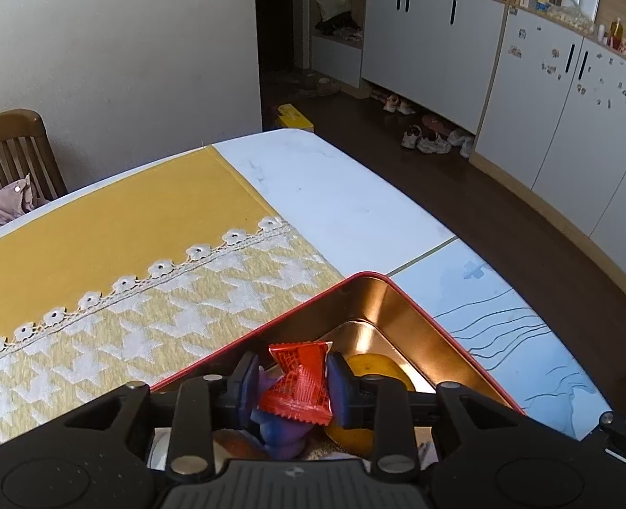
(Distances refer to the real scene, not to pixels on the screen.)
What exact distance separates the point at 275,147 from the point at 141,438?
39.6 centimetres

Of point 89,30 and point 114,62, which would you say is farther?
point 114,62

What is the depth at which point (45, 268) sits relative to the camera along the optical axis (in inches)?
10.63

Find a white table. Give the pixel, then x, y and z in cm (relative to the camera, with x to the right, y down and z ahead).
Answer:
(343,188), at (3.3, -6.9, 36.9)

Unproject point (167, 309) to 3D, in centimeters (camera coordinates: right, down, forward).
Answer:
(-11.1, 4.1, 25.1)

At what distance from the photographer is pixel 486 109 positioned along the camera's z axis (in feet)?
5.271

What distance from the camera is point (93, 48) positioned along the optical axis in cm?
71.1

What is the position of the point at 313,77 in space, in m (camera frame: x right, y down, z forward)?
(0.020, -1.376, 2.504)

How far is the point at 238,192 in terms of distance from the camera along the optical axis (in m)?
0.352

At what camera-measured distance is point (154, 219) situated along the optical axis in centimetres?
32.1

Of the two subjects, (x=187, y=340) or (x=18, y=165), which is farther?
(x=18, y=165)

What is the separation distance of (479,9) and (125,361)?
78.24 inches

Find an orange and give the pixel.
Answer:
[366, 368]

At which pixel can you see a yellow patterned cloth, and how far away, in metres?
[107,330], 0.233 metres

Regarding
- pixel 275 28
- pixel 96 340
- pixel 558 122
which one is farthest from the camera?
pixel 275 28

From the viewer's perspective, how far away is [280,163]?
1.298ft

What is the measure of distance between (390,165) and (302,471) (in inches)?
72.51

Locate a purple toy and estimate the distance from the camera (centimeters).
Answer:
(279, 434), 14.2 centimeters

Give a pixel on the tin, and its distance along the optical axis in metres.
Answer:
[418, 334], 0.196 metres

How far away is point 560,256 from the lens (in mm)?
1386

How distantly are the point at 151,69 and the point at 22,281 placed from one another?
0.860 m

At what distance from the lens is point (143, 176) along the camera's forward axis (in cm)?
37.0
